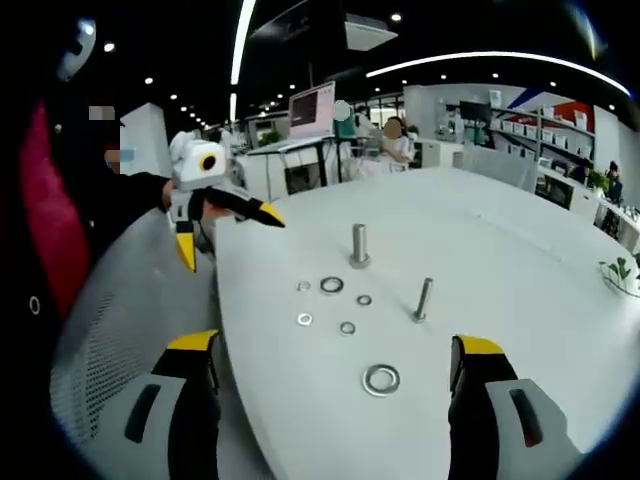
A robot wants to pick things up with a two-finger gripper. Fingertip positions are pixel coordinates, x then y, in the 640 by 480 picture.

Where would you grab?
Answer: [[348, 253], [368, 236]]

